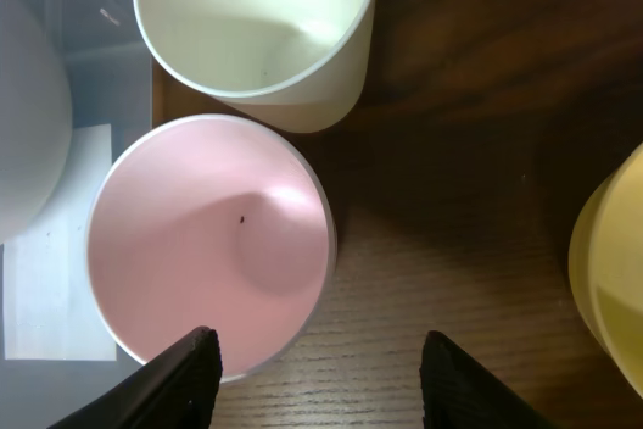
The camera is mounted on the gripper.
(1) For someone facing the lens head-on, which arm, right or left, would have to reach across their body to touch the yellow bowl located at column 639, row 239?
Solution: right
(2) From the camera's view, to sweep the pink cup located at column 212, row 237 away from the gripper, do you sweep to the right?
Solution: no
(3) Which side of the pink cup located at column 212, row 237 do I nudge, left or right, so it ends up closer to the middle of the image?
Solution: left
